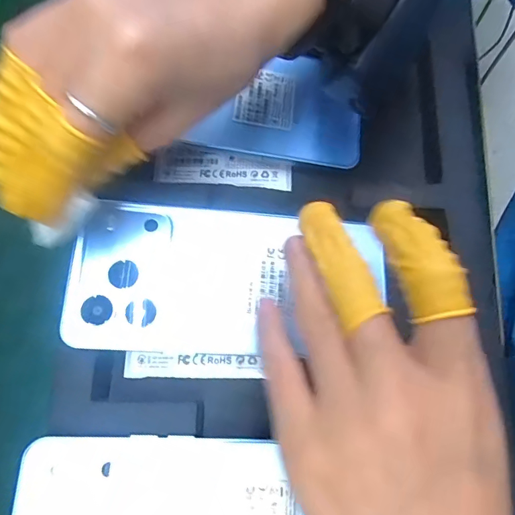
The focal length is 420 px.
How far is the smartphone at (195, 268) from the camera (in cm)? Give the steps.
Edge pixels: (68, 274), (286, 282)
Actual size across the line of sight ≈ 11.3 cm
Size in pixels = √((286 - 68)² + (282 - 274)²) = 218 px
Distance = focal length × actual size / size in pixels = 420 × 11.3 / 218 = 21.8 cm
